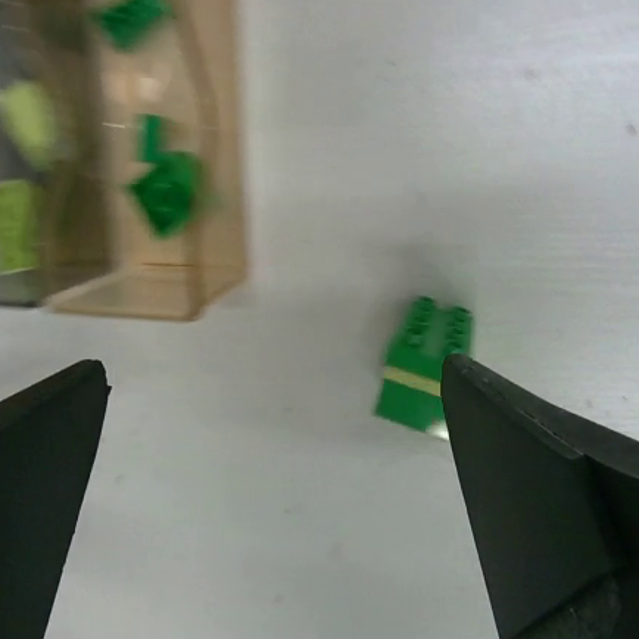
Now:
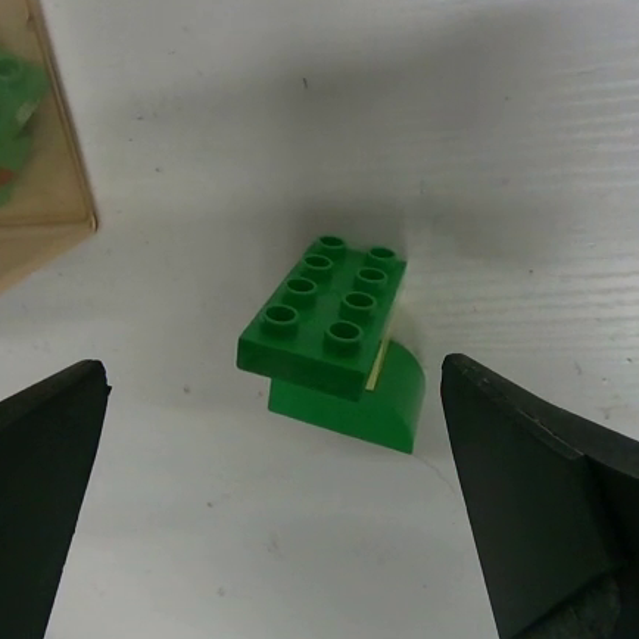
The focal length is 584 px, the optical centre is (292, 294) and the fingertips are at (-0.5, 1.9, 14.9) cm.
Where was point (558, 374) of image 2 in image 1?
[573, 404]
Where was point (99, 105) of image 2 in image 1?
[271, 197]
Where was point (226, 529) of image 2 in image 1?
[296, 536]
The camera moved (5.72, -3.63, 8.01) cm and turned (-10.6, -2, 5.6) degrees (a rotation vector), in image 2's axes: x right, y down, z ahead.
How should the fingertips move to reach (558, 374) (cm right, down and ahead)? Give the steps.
Same point in image 1: (573, 404)
Lens distortion: small
With the camera's turn undone = (573, 404) rotated by (10.6, 2, -5.6) degrees = (599, 267)
Parallax in y = 267 - 374 = -107 px
Pixels from centre = 267 - 294 = -27 px
Depth = (focal length · move down - pixels from centre · move ahead) / parallax = (584 · (-3.63) - (-27) · 8.01) / (-107) = (-2119.92 - (-216.27)) / (-107) = -1903.65 / (-107) = 17.8 cm
Right of the camera = (x - centre x) · depth / focal length = (558 - 292) · 17.8 / 584 = 8.1 cm
Down from the camera = (y - centre y) · depth / focal length = (374 - 294) · 17.8 / 584 = 2.4 cm
From the fingertips = (right, down, depth) - fingertips = (8.1, 2.4, 17.8) - (-0.5, 1.9, 14.9) = (8.6, 0.5, 2.9) cm
Between the fingers? no
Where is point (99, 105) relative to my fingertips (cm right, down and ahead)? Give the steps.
Same point in image 1: (271, 197)
Lens distortion: small
With the camera's turn undone = (271, 197) rotated by (10.6, 2, -5.6) degrees = (276, 83)
Parallax in x = 276 - 99 = 177 px
Pixels from centre = 276 - 292 = -16 px
Depth = (focal length · move right - pixels from centre · move ahead) / parallax = (584 · 5.72 - (-16) · 8.01) / 177 = (3340.48 - (-128.16)) / 177 = 3468.64 / 177 = 19.6 cm
Right of the camera = (x - centre x) · depth / focal length = (99 - 292) · 19.6 / 584 = -6.5 cm
Down from the camera = (y - centre y) · depth / focal length = (105 - 294) · 19.6 / 584 = -6.3 cm
From the fingertips = (right, down, depth) - fingertips = (-6.5, -6.3, 19.6) - (-0.5, 1.9, 14.9) = (-6.0, -8.2, 4.7) cm
Between the fingers? no
